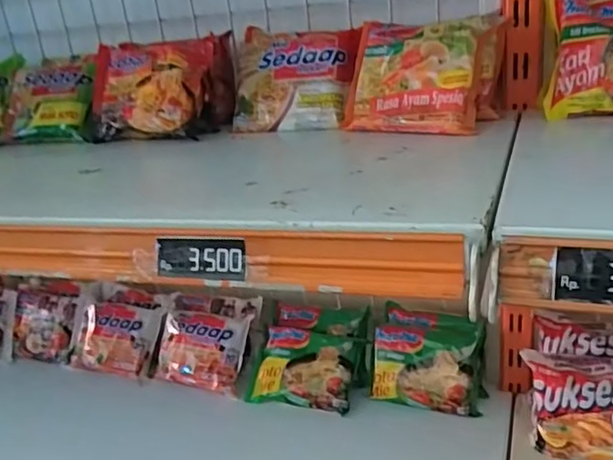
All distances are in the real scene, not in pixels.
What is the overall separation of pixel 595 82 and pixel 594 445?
364 millimetres

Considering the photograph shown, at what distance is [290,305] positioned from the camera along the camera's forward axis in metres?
0.831

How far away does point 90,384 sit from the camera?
0.861 metres

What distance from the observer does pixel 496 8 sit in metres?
0.584

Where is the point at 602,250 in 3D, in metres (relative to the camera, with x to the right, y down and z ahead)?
(0.145, 0.010, 0.275)

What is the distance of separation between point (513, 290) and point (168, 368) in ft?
2.096

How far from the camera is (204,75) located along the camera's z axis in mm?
666

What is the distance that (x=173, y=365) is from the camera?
832 millimetres

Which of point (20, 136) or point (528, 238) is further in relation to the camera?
point (20, 136)

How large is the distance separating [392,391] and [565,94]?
0.404 meters

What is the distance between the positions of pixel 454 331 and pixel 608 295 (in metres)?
0.443

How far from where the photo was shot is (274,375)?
0.764 m

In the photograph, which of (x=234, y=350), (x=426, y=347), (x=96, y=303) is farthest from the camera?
(x=96, y=303)

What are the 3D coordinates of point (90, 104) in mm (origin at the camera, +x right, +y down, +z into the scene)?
(-261, -152, 722)

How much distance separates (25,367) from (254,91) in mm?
609

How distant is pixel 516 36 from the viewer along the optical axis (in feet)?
1.848

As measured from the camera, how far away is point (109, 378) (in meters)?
0.867

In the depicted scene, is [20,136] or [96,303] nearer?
[20,136]

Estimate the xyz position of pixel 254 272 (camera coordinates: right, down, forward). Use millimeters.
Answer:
(-31, 25, 352)

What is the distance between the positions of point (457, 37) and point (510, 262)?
29.7 centimetres

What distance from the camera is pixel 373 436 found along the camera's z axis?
68.9 cm

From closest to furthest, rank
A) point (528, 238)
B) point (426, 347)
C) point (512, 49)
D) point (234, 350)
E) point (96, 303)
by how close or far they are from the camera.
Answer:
point (528, 238) → point (512, 49) → point (426, 347) → point (234, 350) → point (96, 303)

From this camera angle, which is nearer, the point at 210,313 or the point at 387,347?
the point at 387,347
